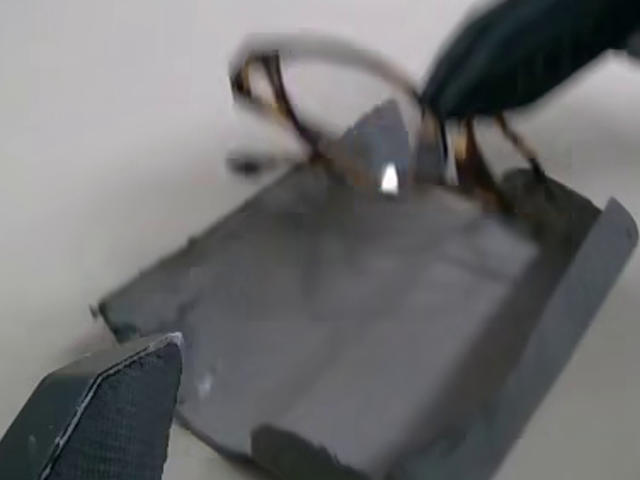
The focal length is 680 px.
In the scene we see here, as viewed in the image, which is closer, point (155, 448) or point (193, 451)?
point (155, 448)

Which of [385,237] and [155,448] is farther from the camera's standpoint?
[385,237]

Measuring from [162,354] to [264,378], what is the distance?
11.9cm

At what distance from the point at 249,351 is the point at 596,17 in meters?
0.146

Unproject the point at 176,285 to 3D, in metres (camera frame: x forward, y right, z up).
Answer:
(0.242, -0.051, -0.016)

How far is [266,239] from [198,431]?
3.48 inches

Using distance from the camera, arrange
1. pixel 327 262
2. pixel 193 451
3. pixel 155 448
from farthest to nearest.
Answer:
pixel 327 262 → pixel 193 451 → pixel 155 448

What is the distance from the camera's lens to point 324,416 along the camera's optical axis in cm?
20.0

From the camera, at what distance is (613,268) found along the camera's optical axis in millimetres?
241

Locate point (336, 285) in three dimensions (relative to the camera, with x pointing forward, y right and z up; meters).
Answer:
(0.245, 0.006, -0.017)

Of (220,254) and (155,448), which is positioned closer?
(155,448)

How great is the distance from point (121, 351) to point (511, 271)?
0.614 feet

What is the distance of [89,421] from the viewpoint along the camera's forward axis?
7.1 centimetres

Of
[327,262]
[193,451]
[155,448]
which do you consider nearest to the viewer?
[155,448]

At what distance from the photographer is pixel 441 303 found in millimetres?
239

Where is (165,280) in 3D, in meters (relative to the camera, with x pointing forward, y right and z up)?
(0.244, -0.055, -0.015)

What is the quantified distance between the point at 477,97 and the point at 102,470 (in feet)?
0.524

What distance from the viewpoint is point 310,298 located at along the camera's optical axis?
24.0cm

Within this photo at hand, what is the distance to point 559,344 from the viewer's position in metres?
0.214

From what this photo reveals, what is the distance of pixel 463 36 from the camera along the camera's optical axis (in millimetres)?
209

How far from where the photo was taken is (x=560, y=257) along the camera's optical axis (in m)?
0.255

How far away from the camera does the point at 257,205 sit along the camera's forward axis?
0.912 feet

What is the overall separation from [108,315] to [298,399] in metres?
0.072
